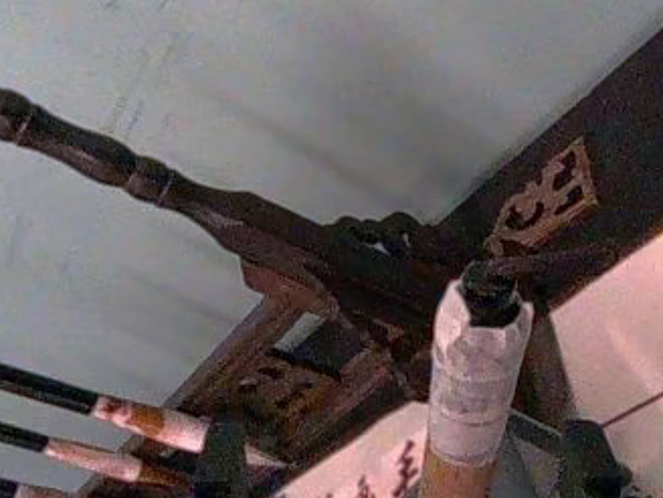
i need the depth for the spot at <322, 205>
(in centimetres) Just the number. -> 40.6
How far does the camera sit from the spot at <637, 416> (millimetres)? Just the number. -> 254
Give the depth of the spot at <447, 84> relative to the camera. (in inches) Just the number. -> 13.5
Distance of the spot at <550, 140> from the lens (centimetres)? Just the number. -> 34.9
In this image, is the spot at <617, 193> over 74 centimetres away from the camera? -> No.
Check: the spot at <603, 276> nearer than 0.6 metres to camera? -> Yes.
